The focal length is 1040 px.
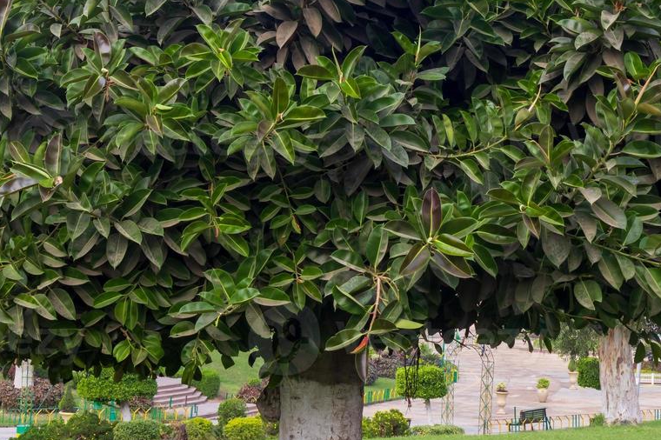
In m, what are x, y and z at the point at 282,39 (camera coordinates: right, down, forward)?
(-0.34, -1.27, 7.26)

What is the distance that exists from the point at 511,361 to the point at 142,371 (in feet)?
237

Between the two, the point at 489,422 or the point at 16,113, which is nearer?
the point at 16,113

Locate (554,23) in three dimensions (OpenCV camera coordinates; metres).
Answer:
(1.69, -1.48, 7.73)

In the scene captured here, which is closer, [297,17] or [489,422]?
[297,17]

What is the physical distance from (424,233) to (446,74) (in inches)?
77.9

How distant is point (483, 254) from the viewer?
266 inches

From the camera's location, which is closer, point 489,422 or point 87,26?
point 87,26

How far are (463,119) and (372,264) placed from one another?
1.31 metres

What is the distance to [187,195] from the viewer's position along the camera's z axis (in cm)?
731

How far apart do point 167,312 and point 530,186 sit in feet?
9.47

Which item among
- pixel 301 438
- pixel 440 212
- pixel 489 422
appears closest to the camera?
pixel 440 212

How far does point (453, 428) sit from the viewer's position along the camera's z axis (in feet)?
104

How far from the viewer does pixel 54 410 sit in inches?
1556

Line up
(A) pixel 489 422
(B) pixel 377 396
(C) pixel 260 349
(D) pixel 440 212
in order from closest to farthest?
(D) pixel 440 212, (C) pixel 260 349, (A) pixel 489 422, (B) pixel 377 396

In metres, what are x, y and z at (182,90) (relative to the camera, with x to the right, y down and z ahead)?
(-1.03, -0.90, 7.18)

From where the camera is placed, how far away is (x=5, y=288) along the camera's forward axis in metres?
7.06

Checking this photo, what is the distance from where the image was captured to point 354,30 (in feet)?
26.5

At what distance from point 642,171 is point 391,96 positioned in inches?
82.0

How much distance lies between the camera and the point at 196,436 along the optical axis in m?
27.7

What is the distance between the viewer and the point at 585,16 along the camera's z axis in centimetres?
727

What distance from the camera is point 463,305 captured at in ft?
26.3

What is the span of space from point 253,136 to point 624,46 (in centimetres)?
289
